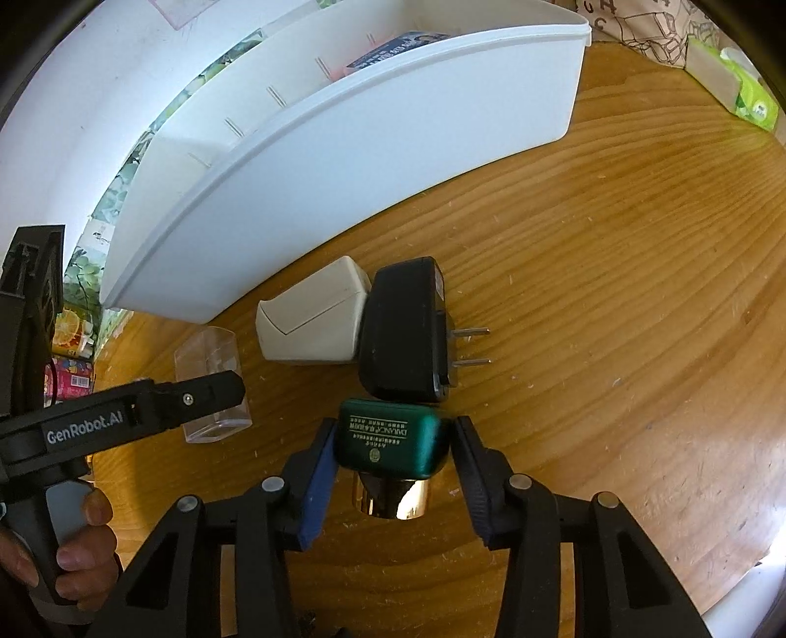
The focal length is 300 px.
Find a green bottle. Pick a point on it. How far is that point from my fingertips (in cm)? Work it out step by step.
Where the fingertips would meet: at (400, 430), depth ~ 12.9 cm
Green bottle: at (390, 439), depth ~ 9.2 cm
Forward = object depth - fingertip depth = 9.2 - 12.9 = -3.7 cm
Right of the fingertips ~ -0.3 cm
Down from the fingertips ~ -0.8 cm
Straight-line distance = sqrt(forward**2 + right**2 + down**2) = sqrt((-3.7)**2 + (-0.3)**2 + (-0.8)**2) = 3.8 cm
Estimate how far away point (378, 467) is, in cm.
9.1
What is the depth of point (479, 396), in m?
0.123
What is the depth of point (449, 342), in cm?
11.4
